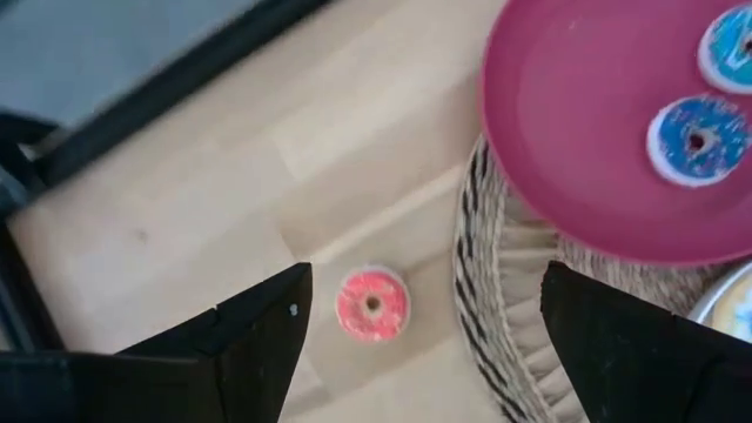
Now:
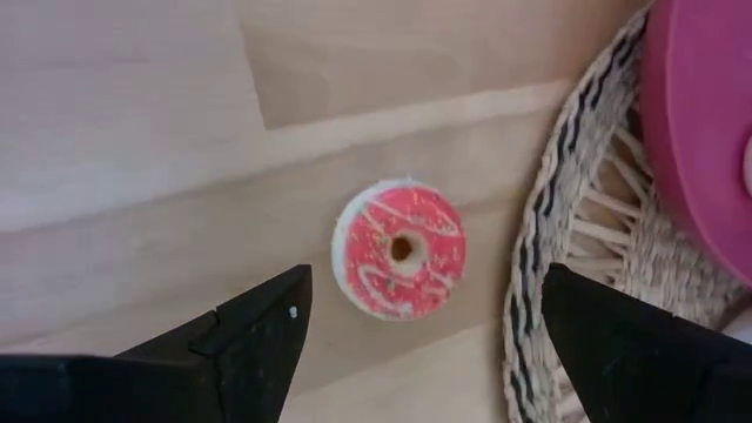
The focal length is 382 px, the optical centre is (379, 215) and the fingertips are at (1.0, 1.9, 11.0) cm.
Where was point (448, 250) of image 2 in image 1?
[393, 301]
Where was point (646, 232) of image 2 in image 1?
[572, 240]
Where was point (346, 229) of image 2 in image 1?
[340, 301]
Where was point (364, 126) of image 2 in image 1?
[340, 243]
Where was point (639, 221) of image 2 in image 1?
[561, 237]
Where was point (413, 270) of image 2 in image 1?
[379, 314]
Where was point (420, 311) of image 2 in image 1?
[386, 337]
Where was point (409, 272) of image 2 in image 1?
[376, 316]
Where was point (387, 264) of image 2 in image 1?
[361, 315]
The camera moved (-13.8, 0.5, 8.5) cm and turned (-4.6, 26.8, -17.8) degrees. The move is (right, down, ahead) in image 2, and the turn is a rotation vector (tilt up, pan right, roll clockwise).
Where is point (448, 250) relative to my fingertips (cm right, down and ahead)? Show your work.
Same point in image 1: (393, 301)
Lens distortion: small
With the camera's turn undone = (393, 301) rotated by (4.6, -26.8, 17.8) degrees = (181, 247)
Parallax in x = 181 - 448 = -267 px
Pixels from centre = 181 - 379 = -198 px
Depth = (focal length * move right - pixels from centre * move ahead) / parallax = (382 * (-13.8) - (-198) * 8.5) / (-267) = (-5271.6 - (-1683)) / (-267) = -3588.6 / (-267) = 13.4 cm
Right of the camera = (x - centre x) * depth / focal length = (448 - 379) * 13.4 / 382 = 2.4 cm
Down from the camera = (y - centre y) * depth / focal length = (250 - 215) * 13.4 / 382 = 1.2 cm
From the fingertips = (right, down, depth) - fingertips = (2.4, 1.2, 13.4) - (1.0, 1.9, 11.0) = (1.4, -0.7, 2.4) cm
Between the fingers? no
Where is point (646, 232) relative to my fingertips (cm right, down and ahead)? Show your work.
Same point in image 1: (572, 240)
Lens distortion: small
With the camera's turn undone = (572, 240) rotated by (4.6, -26.8, 17.8) degrees = (371, 234)
Parallax in x = 371 - 646 = -275 px
Pixels from centre = 371 - 379 = -8 px
Depth = (focal length * move right - pixels from centre * move ahead) / parallax = (382 * (-13.8) - (-8) * 8.5) / (-275) = (-5271.6 - (-68)) / (-275) = -5203.6 / (-275) = 18.9 cm
Right of the camera ~ 13.4 cm
Down from the camera ~ 0.8 cm
From the fingertips = (right, down, depth) - fingertips = (13.4, 0.8, 18.9) - (1.0, 1.9, 11.0) = (12.4, -1.1, 7.9) cm
Between the fingers? no
